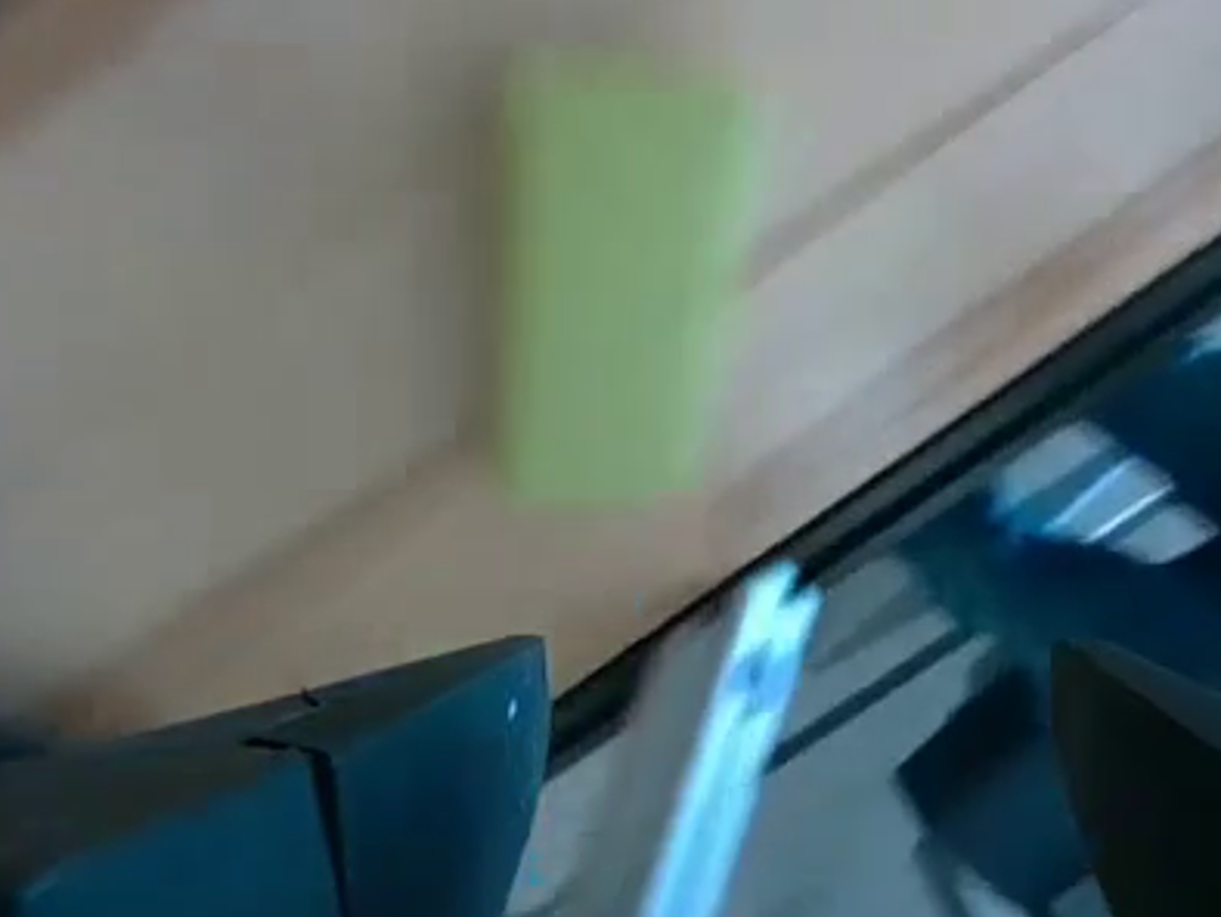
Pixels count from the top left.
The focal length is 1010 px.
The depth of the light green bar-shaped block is 5.4 inches.
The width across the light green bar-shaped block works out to 1.4 inches.
